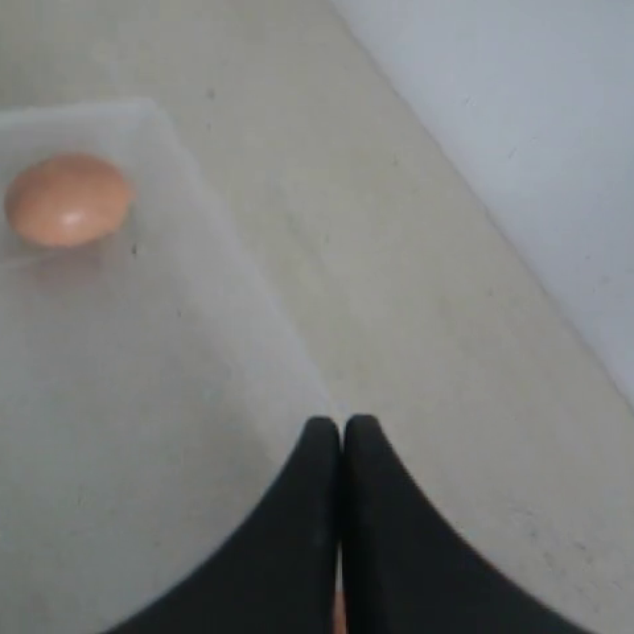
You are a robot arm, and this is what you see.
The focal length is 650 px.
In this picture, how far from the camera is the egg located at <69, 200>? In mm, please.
297mm.

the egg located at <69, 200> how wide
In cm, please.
5.8cm.

